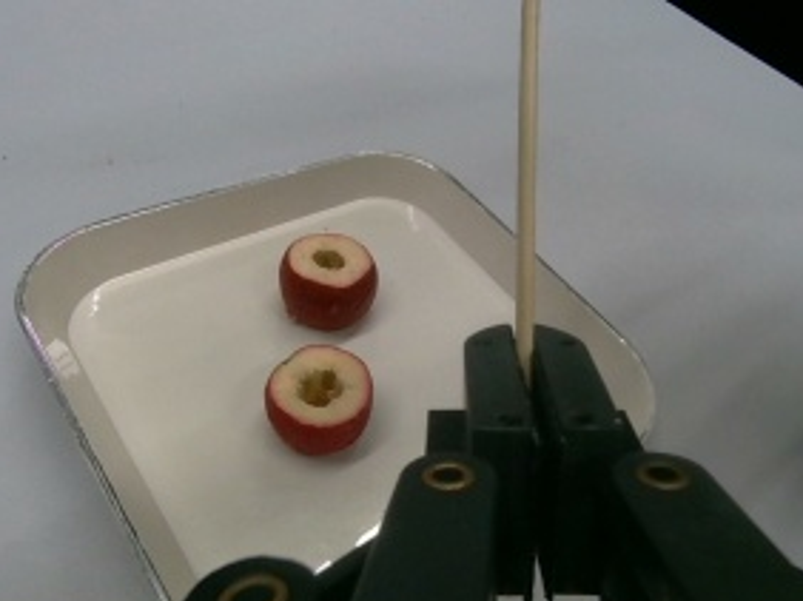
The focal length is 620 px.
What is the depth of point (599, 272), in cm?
25.5
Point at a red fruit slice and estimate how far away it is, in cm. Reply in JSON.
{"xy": [320, 385], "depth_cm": 17.2}
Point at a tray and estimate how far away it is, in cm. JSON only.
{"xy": [160, 331], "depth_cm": 18.9}
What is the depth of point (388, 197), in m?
0.250
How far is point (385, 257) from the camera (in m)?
0.229
